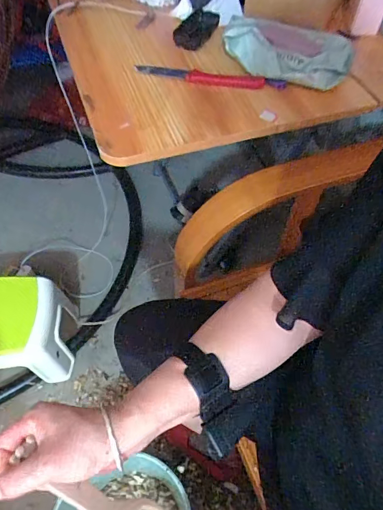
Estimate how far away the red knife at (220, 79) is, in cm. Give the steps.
Opposite edges: (137, 71), (286, 86)
Physical size across the line of sight: about 23.7 cm
Size in the image = sqrt((286 - 137)^2 + (86 - 71)^2) = 150 px
Focal length: about 370 px
Depth = focal length * physical size / size in the image = 370 * 23.7 / 150 = 58.5 cm
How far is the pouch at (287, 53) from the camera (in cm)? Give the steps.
Opposite edges: (222, 40), (351, 67)
Physical size across the line of sight: about 20.7 cm
Size in the image = sqrt((351 - 222)^2 + (67 - 40)^2) = 132 px
Depth = focal length * physical size / size in the image = 370 * 20.7 / 132 = 58.0 cm
